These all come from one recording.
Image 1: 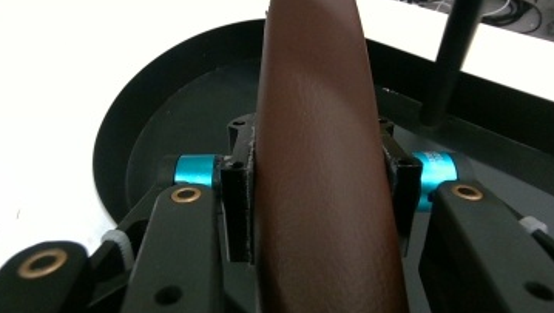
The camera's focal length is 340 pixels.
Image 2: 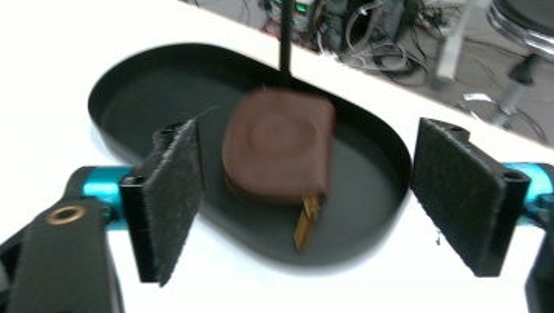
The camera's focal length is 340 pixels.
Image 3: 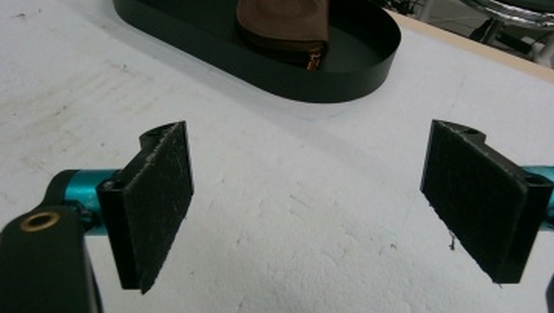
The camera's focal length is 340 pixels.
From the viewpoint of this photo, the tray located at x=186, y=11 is 34.0 cm away.
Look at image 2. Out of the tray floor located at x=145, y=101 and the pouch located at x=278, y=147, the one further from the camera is the tray floor.
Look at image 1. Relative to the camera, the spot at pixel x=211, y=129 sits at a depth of 19.9 cm.
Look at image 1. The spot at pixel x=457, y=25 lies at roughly 13.0 cm from the camera.
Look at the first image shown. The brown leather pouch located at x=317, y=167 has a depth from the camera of 7.8 cm.
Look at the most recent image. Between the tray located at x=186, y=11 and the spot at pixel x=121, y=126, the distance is 17.1 cm.
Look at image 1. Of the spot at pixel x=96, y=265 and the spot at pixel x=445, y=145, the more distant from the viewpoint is the spot at pixel x=445, y=145.
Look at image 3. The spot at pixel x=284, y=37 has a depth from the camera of 27.3 cm.
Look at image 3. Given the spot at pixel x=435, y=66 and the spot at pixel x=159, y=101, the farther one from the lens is the spot at pixel x=435, y=66.
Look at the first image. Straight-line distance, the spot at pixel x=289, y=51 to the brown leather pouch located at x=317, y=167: 3.6 cm.
